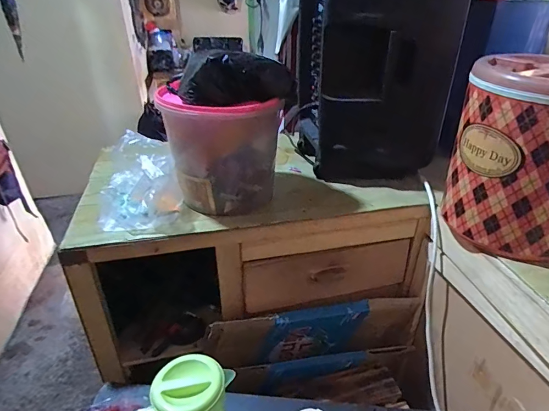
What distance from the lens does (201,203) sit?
82.0 centimetres

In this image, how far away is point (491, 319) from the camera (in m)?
0.750

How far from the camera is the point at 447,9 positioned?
2.567ft

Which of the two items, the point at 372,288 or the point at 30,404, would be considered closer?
the point at 372,288

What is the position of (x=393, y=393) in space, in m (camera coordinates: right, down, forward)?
(0.298, 0.471, 0.941)

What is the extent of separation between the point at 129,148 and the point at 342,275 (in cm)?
58.2

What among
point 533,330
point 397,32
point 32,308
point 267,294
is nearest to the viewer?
point 533,330

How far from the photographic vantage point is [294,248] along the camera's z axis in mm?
861

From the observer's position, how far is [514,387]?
712 mm

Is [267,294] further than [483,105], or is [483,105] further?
[267,294]

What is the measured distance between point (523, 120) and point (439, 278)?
42.4 cm

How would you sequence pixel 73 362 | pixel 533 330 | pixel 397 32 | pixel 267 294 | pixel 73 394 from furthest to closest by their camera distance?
pixel 73 362, pixel 73 394, pixel 267 294, pixel 397 32, pixel 533 330

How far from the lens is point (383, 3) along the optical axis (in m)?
0.771

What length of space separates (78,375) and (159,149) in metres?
1.415

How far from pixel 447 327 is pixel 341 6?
74.8 centimetres

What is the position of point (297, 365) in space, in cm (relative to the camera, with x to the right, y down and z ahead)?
(5.6, 38.6, 92.3)

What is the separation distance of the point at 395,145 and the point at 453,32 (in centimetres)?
26.0

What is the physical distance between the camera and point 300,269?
2.901ft

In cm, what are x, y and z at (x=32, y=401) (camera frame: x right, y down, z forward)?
(-107.4, 87.9, 178.0)

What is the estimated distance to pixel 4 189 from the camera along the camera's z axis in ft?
6.021

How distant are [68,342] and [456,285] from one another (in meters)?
1.820

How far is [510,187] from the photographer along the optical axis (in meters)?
0.643

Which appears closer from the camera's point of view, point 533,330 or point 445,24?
point 533,330
